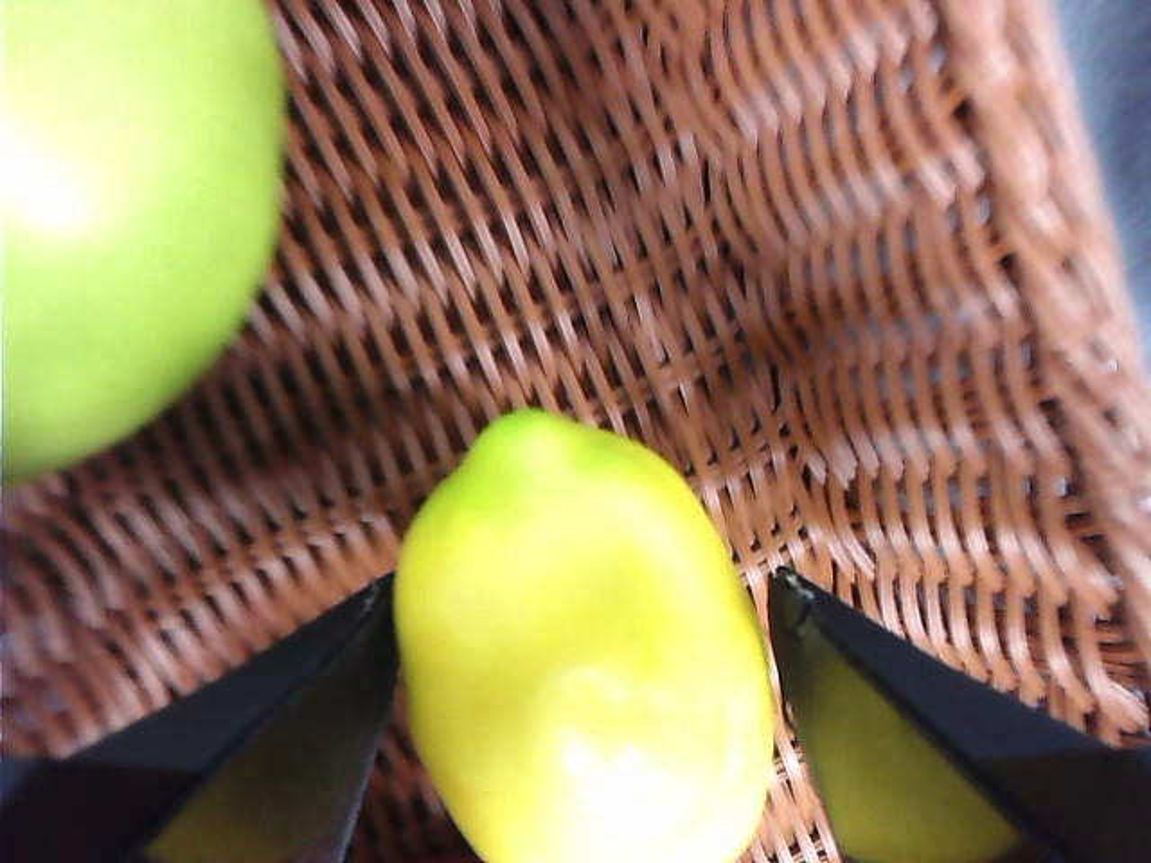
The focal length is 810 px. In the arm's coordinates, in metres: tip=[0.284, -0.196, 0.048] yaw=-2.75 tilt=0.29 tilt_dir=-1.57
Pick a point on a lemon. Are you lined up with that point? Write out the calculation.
Lemon: pixel (576, 649)
Where the gripper would land: (588, 597)
Gap right in the image: about -0.004 m
Gap up in the image: about 0.001 m
Image right, in the arm's axes = (cos(yaw), sin(yaw)) = (cos(-2.75), sin(-2.75)) = (-0.924, -0.382)
Image up, in the arm's axes = (-sin(yaw), cos(yaw)) = (0.382, -0.924)
Move = gap right * image right + gap up * image up = -0.004 * (-0.924, -0.382) + 0.001 * (0.382, -0.924) = (0.004, 0.001) m
Target = tip + move = (0.284, -0.196) + (0.004, 0.001) = (0.288, -0.195) m
Distance to move = sqrt(0.004^2 + 0.001^2) = 0.004 m
Lined up (within 0.02 m)? 0.004 < 0.02, so yes
